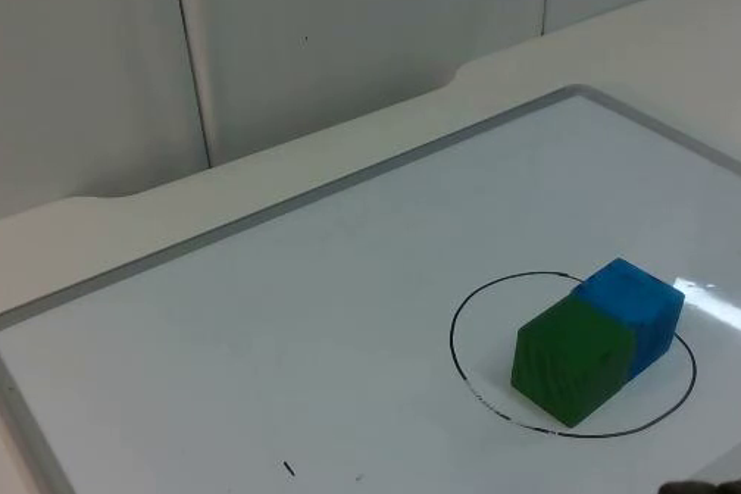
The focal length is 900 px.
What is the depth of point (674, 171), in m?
0.731
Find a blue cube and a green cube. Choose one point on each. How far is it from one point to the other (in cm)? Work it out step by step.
Blue cube: at (635, 306), depth ≈ 52.7 cm
Green cube: at (569, 358), depth ≈ 50.0 cm
Offset in the image plane ≈ 5.3 cm
Depth offset = 52.7 - 50.0 = 2.7 cm
Total distance = √(offset in the image plane² + depth offset²) = √(5.3² + 2.7²) = 5.9 cm
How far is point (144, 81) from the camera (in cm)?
72.4
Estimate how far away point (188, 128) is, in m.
0.774
